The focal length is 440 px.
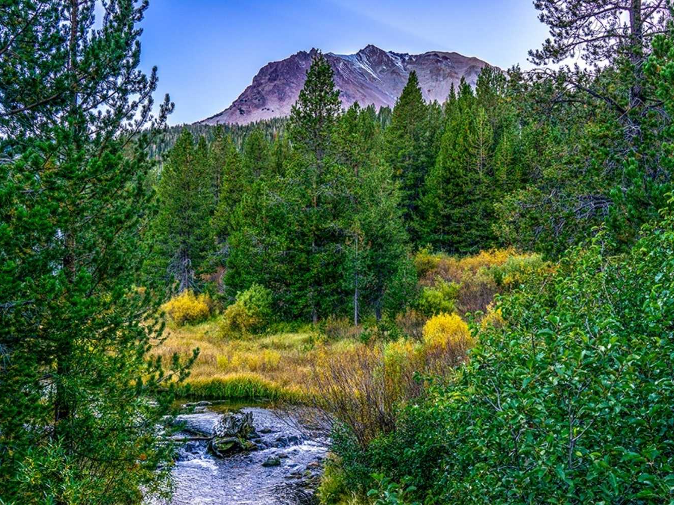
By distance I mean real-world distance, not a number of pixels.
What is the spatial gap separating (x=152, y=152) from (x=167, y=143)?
2.18ft

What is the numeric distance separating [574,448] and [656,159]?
23.5 ft

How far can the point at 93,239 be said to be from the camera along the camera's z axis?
18.5 feet

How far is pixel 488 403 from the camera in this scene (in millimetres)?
3238

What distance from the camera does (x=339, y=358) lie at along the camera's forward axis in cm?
1021

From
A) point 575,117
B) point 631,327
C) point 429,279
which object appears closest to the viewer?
point 631,327

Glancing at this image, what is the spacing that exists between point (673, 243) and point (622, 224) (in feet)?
12.2

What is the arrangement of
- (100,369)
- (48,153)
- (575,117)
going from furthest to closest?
(575,117), (100,369), (48,153)

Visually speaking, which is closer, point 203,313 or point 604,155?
point 604,155

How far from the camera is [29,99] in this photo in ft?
16.0

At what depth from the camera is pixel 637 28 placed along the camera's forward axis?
9194mm

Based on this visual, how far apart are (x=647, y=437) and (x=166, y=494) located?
6012mm

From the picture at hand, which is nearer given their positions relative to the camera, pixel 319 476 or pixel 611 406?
pixel 611 406

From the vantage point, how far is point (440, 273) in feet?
72.0

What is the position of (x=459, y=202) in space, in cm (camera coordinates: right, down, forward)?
(826, -335, 2958)

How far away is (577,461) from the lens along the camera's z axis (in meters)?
2.46

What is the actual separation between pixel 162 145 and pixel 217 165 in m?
33.0

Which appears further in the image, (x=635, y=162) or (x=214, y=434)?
(x=214, y=434)

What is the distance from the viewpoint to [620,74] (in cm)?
876

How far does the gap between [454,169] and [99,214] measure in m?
27.0

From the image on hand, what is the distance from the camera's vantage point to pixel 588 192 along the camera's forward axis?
929 centimetres

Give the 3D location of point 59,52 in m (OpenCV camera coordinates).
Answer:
(-3.22, -2.33, 5.15)

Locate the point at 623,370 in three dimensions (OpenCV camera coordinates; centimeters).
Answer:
(146, 61, 224)
